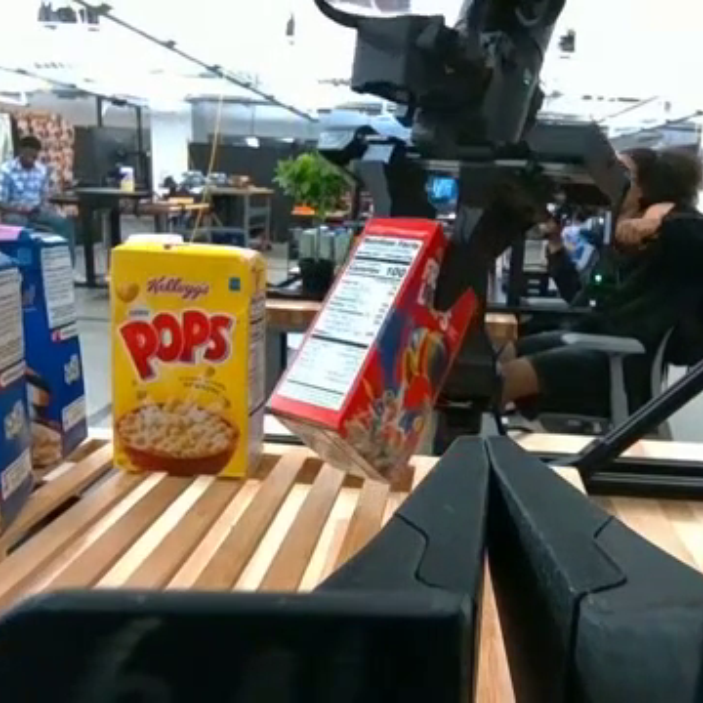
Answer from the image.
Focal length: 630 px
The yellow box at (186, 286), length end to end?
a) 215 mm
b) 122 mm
b

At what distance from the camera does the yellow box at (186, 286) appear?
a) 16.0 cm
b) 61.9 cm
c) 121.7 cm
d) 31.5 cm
d

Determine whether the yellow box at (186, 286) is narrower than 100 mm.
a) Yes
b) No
a

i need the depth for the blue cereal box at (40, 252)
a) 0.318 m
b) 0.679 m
a

